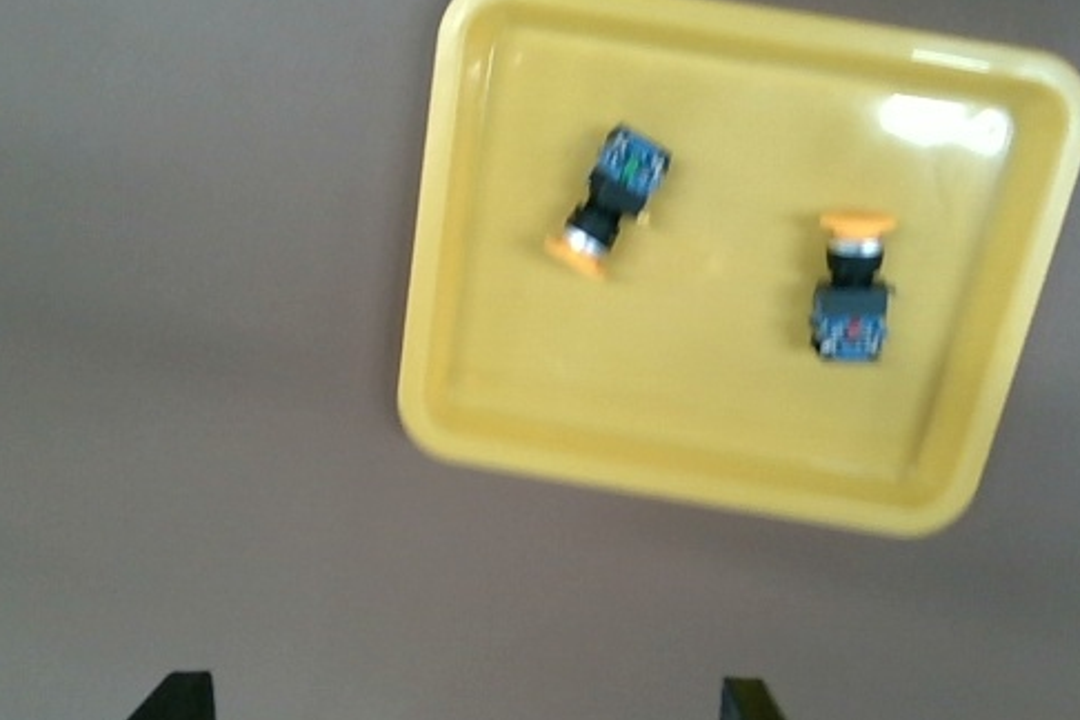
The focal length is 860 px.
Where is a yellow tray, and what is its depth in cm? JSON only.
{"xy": [667, 378], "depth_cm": 51.1}
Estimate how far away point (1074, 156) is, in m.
0.437
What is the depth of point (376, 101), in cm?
47.7
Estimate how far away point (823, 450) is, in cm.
51.6
